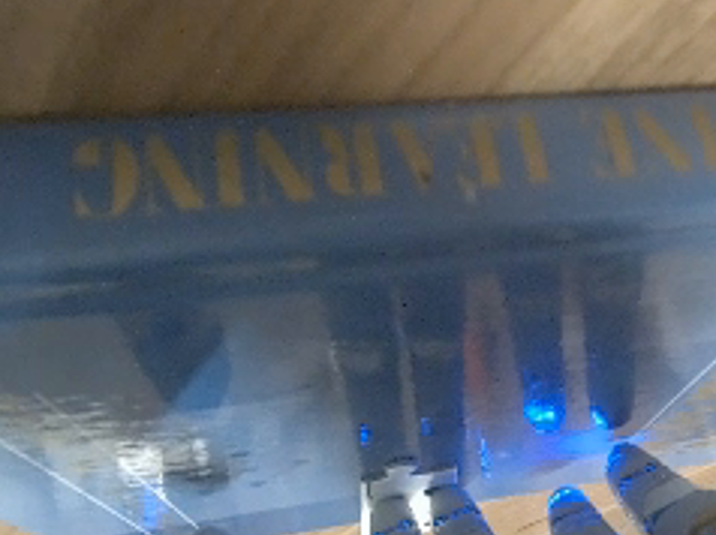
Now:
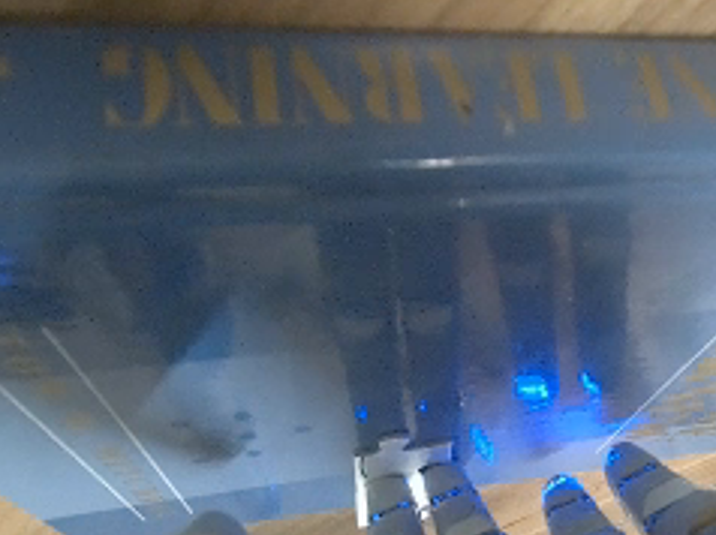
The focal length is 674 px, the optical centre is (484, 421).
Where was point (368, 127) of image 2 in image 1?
[329, 202]
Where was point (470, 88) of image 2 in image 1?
[433, 158]
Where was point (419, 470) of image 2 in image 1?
[424, 491]
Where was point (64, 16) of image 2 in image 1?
[40, 112]
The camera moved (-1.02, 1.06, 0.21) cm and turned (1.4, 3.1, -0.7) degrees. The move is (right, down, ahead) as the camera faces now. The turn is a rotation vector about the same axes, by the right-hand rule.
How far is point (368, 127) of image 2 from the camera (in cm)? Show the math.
Same point in image 1: (329, 202)
Lens distortion: small, but non-square pixels can throw off triangulation
Depth ~ 8.9 cm
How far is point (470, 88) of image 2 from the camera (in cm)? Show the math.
Same point in image 1: (433, 158)
Lens distortion: small, but non-square pixels can throw off triangulation
Depth ~ 9.4 cm
